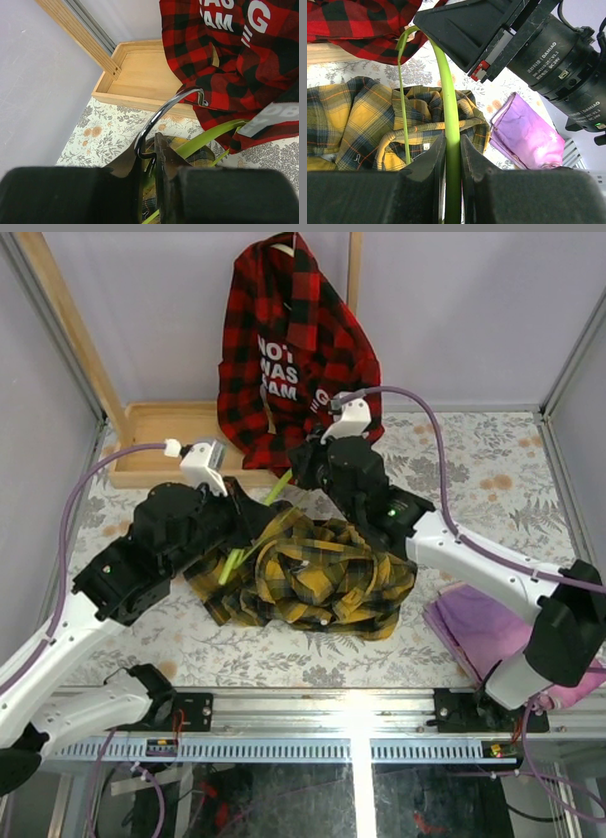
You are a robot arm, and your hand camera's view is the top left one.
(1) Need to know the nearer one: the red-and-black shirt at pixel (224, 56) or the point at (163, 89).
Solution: red-and-black shirt at pixel (224, 56)
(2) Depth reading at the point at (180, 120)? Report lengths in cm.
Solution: 49
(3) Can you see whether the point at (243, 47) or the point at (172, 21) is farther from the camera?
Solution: point at (172, 21)
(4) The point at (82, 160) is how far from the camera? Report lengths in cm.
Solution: 57
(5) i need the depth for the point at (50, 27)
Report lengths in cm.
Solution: 59
